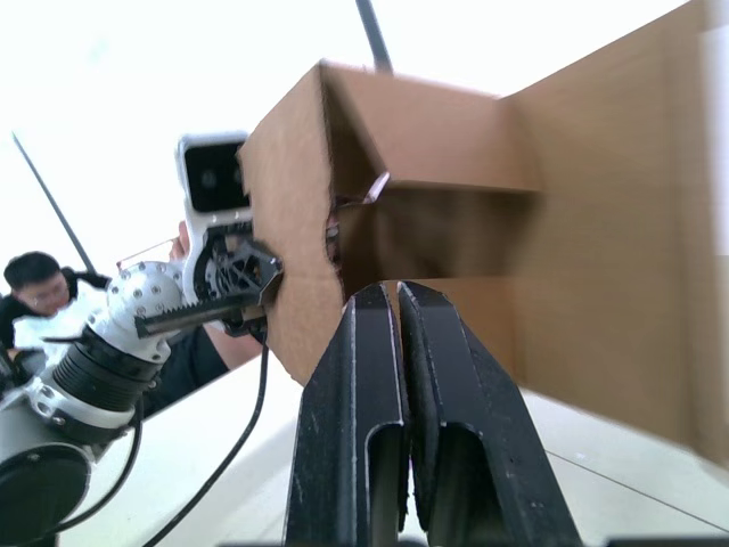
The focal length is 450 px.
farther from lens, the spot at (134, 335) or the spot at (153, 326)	The spot at (134, 335).
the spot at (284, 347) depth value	18.3 cm.
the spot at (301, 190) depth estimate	12.7 cm.
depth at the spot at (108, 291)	28.4 cm.
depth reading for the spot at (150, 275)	29.1 cm.
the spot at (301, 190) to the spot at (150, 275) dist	20.6 cm.
